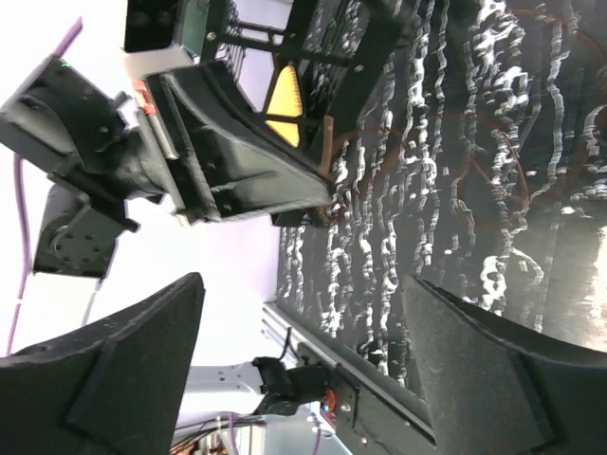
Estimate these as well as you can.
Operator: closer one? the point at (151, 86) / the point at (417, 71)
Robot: The point at (151, 86).
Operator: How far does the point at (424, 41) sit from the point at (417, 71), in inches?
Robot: 1.4 inches.
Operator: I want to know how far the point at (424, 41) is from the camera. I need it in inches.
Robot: 18.5 inches.
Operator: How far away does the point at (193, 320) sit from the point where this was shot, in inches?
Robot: 5.1 inches.
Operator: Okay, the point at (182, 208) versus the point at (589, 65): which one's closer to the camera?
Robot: The point at (182, 208).
